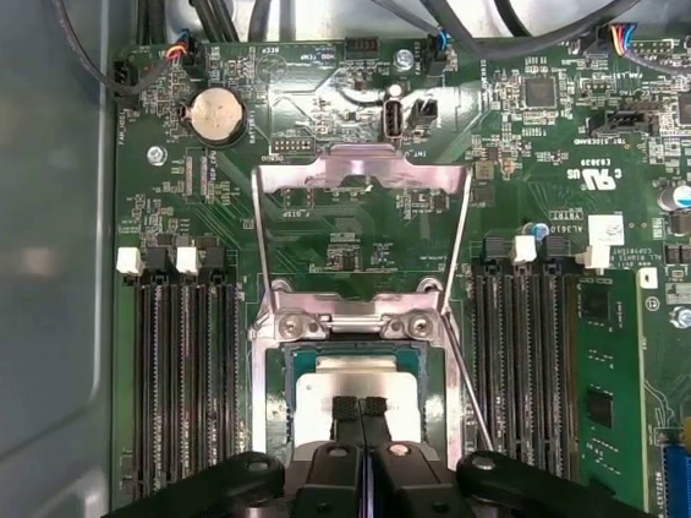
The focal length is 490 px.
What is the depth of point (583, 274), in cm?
16.5
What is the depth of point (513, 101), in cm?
18.4
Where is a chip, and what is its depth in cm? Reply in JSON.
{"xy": [539, 88], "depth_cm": 18.4}
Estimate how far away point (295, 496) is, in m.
0.098
